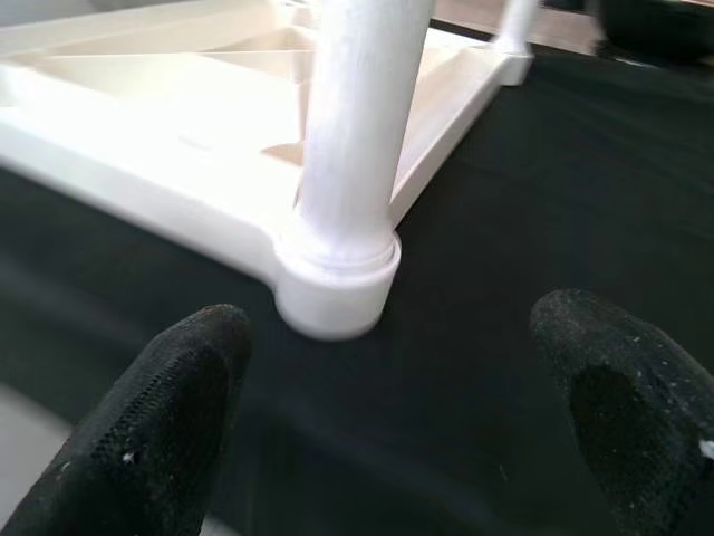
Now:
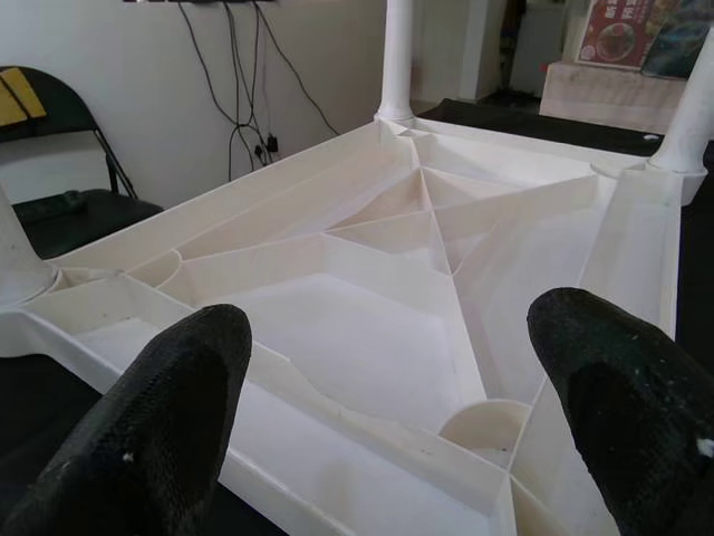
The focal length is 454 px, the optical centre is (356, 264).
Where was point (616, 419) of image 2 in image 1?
on the gripper
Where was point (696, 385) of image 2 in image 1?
on the gripper
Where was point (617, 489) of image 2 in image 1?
on the gripper
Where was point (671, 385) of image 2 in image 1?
on the gripper
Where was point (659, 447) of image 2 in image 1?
on the gripper
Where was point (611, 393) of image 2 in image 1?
on the gripper
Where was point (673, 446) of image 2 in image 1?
on the gripper
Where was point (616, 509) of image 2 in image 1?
on the gripper
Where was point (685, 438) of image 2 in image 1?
on the gripper
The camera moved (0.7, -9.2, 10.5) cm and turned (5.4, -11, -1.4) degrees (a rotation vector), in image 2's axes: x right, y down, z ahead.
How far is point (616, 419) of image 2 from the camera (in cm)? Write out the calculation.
Match in image 1: it moves with the camera, so can't triangulate
Depth ≈ 7.1 cm
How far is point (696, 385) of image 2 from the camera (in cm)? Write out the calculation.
Match in image 1: it moves with the camera, so can't triangulate
Depth ≈ 6.3 cm
